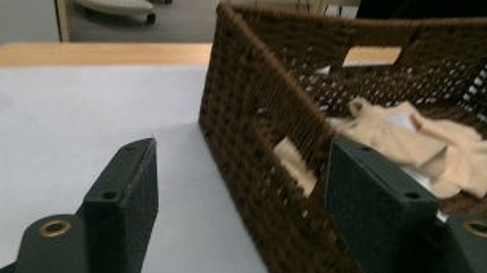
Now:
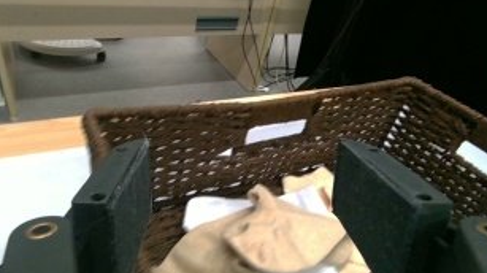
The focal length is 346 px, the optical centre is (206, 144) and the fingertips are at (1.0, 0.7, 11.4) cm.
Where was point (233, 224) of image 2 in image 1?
[341, 125]
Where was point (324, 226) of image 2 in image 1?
[420, 140]
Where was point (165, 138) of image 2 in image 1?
[277, 44]
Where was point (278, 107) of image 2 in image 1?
[381, 28]
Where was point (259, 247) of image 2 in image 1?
[371, 139]
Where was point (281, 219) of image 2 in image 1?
[385, 125]
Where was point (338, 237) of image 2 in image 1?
[434, 151]
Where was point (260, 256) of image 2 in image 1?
[374, 144]
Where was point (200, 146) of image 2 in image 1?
[304, 58]
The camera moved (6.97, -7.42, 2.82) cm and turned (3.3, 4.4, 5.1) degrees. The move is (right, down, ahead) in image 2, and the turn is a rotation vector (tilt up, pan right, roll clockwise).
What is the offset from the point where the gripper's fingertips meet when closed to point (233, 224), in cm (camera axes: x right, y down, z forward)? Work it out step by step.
Match in image 1: (341, 125)
Lens distortion: small
Corrected for the turn = (341, 125) rotated by (-3.3, -4.4, -5.1) degrees = (310, 135)
Disparity in y = 135 - 224 = -89 px
Pixels from centre = 135 - 144 = -9 px
Depth = (focal length × move down - pixels from centre × move ahead) / disparity = (346 × (-7.42) - (-9) × 2.82) / (-89) = (-2567.32 - (-25.38)) / (-89) = -2541.94 / (-89) = 28.6 cm
Right of the camera = (x - centre x) × depth / focal length = (233 - 206) × 28.6 / 346 = 2.2 cm
Down from the camera = (y - centre y) × depth / focal length = (224 - 144) × 28.6 / 346 = 6.6 cm
From the fingertips = (right, down, depth) - fingertips = (2.2, 6.6, 28.6) - (1.0, 0.7, 11.4) = (1.2, 5.9, 17.2) cm
Between the fingers? no
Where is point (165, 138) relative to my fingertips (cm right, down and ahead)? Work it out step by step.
Match in image 1: (277, 44)
Lens distortion: small
Corrected for the turn = (277, 44) rotated by (-3.3, -4.4, -5.1) degrees = (241, 62)
Disparity in x = 241 - 165 = 76 px
Pixels from centre = 241 - 206 = 35 px
Depth = (focal length × move right - pixels from centre × move ahead) / disparity = (346 × 6.97 - 35 × 2.82) / 76 = (2411.62 - 98.7) / 76 = 2312.92 / 76 = 30.4 cm
Right of the camera = (x - centre x) × depth / focal length = (165 - 206) × 30.4 / 346 = -3.6 cm
Down from the camera = (y - centre y) × depth / focal length = (138 - 144) × 30.4 / 346 = -0.5 cm
From the fingertips = (right, down, depth) - fingertips = (-3.6, -0.5, 30.4) - (1.0, 0.7, 11.4) = (-4.6, -1.2, 19.0) cm
Between the fingers? no
